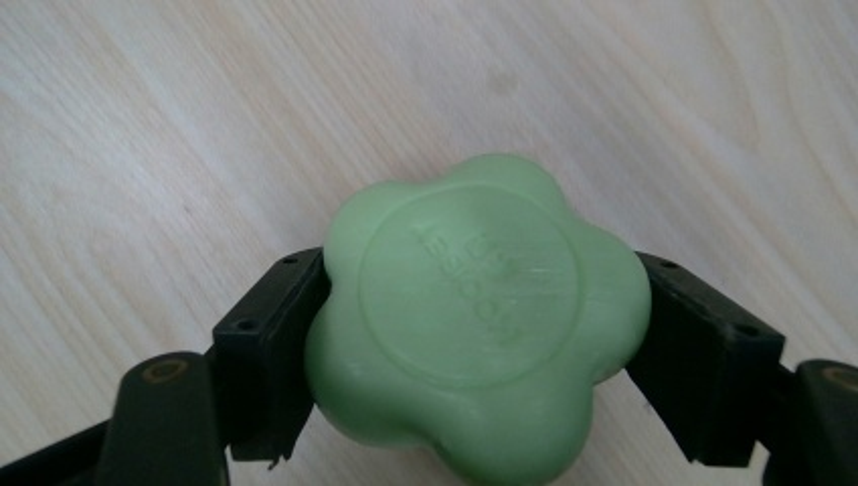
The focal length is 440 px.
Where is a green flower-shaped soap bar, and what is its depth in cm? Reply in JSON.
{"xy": [484, 316], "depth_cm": 6.9}
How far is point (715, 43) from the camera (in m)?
0.131
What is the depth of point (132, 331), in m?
0.120
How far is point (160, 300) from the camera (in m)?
0.120
